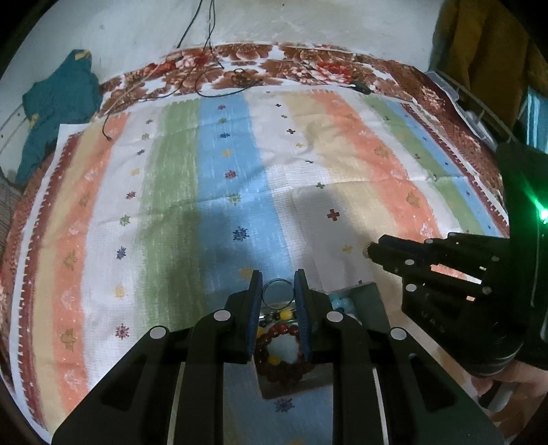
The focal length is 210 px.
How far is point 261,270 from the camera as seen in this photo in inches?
10.52

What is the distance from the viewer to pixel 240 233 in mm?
290

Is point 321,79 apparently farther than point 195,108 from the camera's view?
Yes

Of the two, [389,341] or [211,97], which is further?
[211,97]

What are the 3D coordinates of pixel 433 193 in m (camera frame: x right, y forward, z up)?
(0.349, 0.376, 0.073)

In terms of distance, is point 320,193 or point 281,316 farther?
point 320,193

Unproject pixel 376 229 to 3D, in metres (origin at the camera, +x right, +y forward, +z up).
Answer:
(0.157, 0.311, -0.005)

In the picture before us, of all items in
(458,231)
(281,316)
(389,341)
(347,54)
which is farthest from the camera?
(347,54)

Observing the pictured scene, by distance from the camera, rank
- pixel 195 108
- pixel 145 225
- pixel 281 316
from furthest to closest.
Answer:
pixel 195 108 > pixel 145 225 > pixel 281 316

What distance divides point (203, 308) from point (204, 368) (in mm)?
199

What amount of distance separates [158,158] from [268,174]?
0.23 meters

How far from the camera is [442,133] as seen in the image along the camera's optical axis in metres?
0.57

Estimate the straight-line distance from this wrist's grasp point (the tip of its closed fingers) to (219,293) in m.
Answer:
0.14

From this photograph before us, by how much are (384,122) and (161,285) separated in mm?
654

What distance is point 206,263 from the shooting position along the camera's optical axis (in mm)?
262

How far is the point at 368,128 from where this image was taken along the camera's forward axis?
0.47 metres

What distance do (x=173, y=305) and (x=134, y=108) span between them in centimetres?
59.1

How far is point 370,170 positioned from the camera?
1.240 ft

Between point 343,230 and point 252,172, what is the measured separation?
0.18 m

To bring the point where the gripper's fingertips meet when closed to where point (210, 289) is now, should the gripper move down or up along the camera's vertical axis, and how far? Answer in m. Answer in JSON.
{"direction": "down", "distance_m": 0.044}

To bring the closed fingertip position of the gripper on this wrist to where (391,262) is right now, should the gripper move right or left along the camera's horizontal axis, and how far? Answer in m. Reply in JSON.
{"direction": "right", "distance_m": 0.087}

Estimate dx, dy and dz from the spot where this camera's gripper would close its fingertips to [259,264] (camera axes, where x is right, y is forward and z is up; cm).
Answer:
(-2.3, 14.1, -1.5)

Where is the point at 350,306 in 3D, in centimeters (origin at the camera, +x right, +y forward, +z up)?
(9.1, 24.2, -10.2)

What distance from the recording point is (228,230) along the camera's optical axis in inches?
11.47

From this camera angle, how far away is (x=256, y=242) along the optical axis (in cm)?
28.6

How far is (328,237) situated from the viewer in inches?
11.68

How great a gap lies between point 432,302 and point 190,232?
0.943 ft
